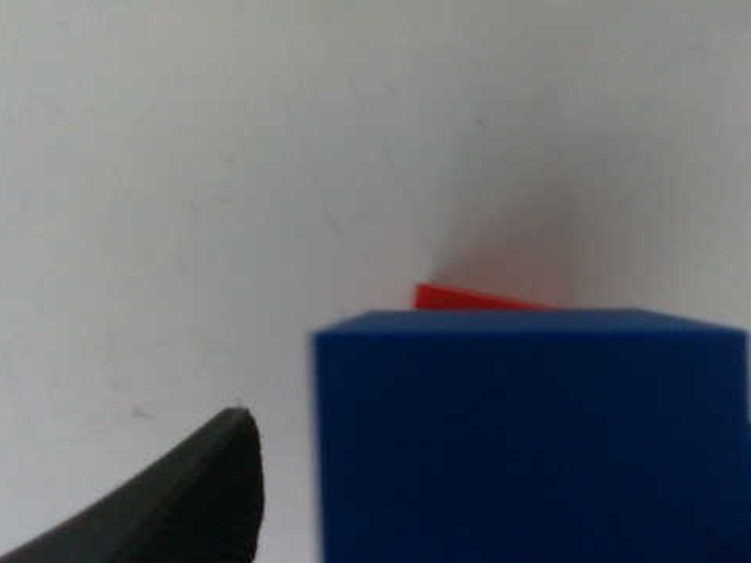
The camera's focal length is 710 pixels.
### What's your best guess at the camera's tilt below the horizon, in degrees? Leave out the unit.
86

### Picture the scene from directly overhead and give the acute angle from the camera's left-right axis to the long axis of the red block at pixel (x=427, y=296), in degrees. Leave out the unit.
0

